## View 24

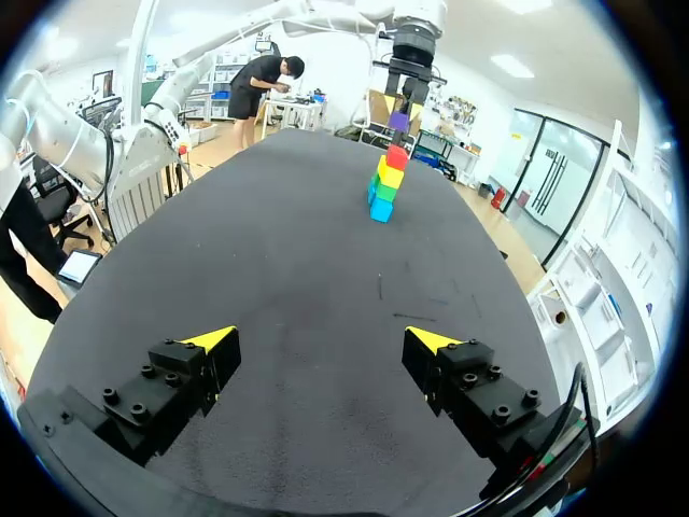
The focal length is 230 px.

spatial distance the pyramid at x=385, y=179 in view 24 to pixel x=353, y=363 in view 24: 29 cm
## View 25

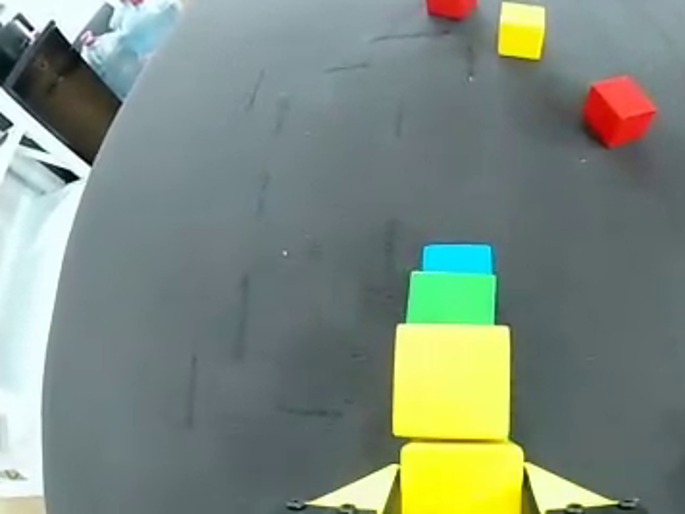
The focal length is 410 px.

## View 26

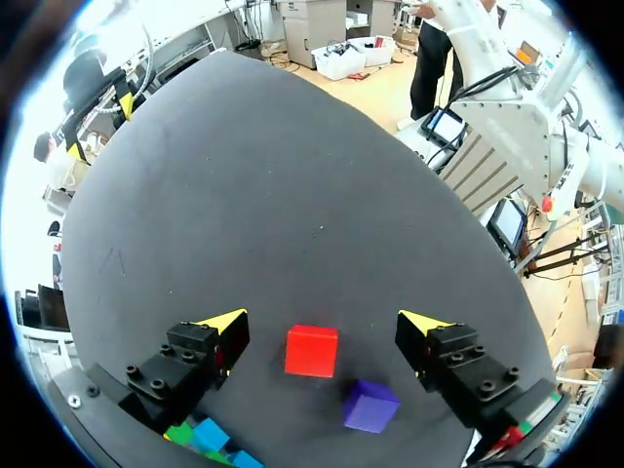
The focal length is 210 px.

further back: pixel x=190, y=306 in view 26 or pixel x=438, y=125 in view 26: pixel x=438, y=125 in view 26
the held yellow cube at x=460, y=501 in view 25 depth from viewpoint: 9 cm
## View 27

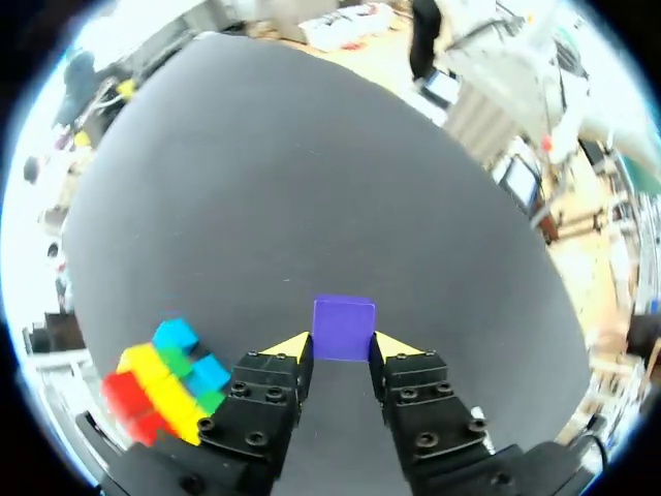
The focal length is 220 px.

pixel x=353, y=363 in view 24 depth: 18 cm
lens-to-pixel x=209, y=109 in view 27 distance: 20 cm
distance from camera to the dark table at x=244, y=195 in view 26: 18 cm
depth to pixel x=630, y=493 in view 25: 13 cm
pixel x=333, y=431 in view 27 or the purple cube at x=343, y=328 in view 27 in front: the purple cube at x=343, y=328 in view 27
